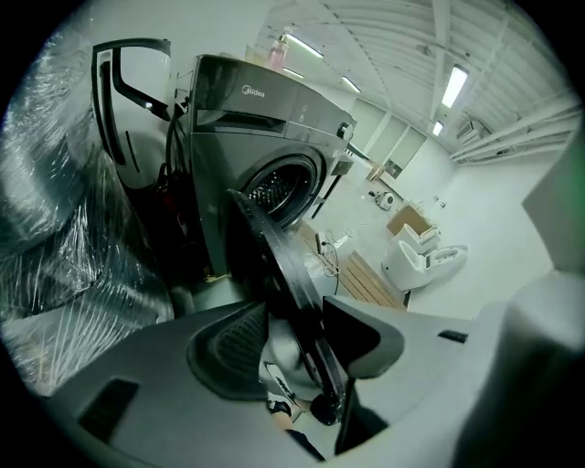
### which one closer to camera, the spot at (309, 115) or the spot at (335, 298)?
the spot at (335, 298)

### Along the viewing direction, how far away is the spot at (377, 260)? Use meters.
1.76m

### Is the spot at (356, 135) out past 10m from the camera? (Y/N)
N

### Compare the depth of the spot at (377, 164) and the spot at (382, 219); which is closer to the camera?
the spot at (382, 219)

